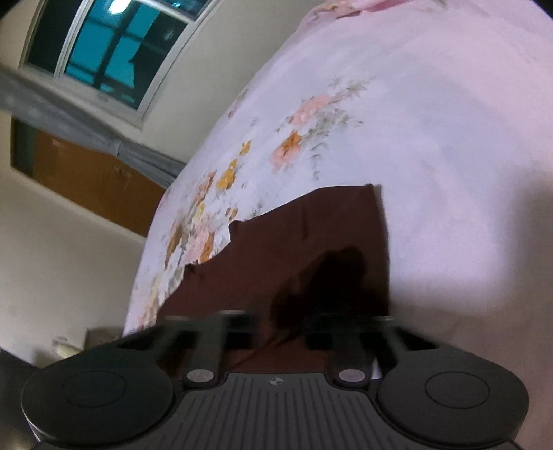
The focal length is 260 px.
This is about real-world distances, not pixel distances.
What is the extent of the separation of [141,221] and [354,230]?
8.224 ft

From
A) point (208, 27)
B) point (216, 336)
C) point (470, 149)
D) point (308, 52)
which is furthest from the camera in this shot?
point (208, 27)

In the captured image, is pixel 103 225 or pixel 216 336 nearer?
pixel 216 336

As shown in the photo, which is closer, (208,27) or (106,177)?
(208,27)

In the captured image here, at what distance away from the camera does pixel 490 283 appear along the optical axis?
0.268 ft

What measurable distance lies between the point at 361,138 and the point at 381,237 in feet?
0.30

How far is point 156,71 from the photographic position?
1.32 metres

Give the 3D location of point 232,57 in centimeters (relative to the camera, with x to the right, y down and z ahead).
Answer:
(-25.7, -110.2, 124.7)

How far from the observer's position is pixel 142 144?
1655 mm

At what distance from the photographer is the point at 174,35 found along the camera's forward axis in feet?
3.75

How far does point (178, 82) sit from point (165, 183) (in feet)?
2.47

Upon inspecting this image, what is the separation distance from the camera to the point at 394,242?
13.4cm

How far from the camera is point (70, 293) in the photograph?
5.559 ft

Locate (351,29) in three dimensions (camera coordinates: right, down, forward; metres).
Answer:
(0.120, -0.331, 0.288)

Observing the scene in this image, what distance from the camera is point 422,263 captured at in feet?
0.38

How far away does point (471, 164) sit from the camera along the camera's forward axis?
10.5 centimetres

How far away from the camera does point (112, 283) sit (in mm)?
2043

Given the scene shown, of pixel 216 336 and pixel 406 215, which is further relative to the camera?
pixel 406 215

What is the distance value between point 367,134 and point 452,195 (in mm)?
96

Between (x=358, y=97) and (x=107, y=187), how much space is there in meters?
2.35

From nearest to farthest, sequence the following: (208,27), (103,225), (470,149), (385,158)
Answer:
1. (470,149)
2. (385,158)
3. (208,27)
4. (103,225)

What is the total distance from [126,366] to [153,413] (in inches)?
0.78

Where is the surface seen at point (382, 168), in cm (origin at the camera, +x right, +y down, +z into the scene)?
(7.3, -4.9, 15.9)
